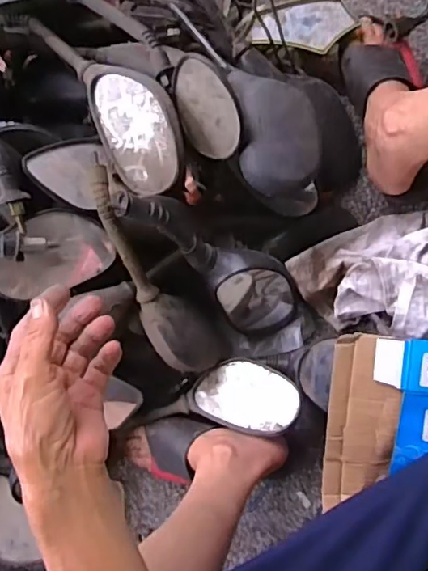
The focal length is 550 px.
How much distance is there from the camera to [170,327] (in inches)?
24.33

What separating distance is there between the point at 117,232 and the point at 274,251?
7.82 inches

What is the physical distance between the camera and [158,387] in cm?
69.8

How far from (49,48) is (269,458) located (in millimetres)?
542

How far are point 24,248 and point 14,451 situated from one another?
0.288 metres

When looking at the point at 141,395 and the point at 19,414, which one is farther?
the point at 141,395

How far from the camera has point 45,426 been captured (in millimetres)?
331

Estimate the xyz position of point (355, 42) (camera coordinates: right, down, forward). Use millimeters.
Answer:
(173, -296, 671)

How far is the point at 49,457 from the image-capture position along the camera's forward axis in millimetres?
329

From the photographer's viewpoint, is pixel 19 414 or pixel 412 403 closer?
pixel 19 414

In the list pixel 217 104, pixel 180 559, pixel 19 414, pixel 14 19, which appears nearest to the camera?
pixel 19 414

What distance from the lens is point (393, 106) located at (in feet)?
1.905

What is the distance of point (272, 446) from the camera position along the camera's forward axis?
649 millimetres

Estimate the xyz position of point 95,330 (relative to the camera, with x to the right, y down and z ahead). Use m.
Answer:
(-0.087, 0.034, 0.409)

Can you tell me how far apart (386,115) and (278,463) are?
41.5 cm

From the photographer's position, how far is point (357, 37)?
67.0cm

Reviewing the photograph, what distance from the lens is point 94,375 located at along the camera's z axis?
42.0 centimetres

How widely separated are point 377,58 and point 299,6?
112mm

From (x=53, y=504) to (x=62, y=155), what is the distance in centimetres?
40.3

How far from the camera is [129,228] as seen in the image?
1.920ft

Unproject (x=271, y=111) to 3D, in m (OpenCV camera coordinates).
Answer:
(0.061, -0.184, 0.584)

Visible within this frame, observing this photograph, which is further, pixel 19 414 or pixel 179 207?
pixel 179 207

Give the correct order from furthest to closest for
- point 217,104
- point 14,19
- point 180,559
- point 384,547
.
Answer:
point 14,19
point 217,104
point 180,559
point 384,547
